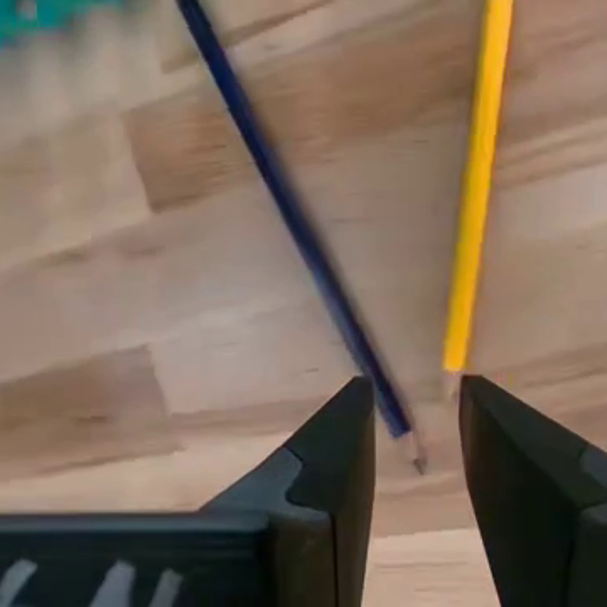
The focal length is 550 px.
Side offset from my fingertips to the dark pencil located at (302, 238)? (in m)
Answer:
0.033 metres to the left
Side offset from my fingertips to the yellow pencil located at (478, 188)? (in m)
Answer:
0.022 metres to the right
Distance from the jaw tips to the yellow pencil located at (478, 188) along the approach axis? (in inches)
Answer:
2.8 inches
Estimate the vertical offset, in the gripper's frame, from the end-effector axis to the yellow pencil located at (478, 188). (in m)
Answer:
0.031 metres up
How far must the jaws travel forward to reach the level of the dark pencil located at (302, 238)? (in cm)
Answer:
8.3 centimetres
